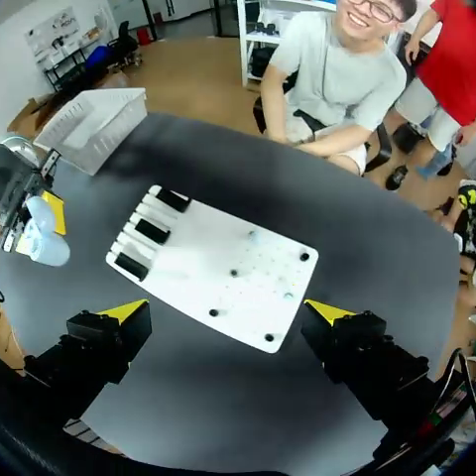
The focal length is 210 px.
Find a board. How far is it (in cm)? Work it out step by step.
Position in the image: (216, 262)
Edge pixels: (188, 315), (232, 215)
Size in pixels = √((232 - 188)² + (315 - 215)²) = 109 px
Physical size ≈ 15.9 cm
Depth = focal length × physical size / size in pixels = 210 × 15.9 / 109 = 30.6 cm
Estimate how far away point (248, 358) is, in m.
0.245
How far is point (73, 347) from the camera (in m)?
0.046
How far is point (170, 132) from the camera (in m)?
0.413
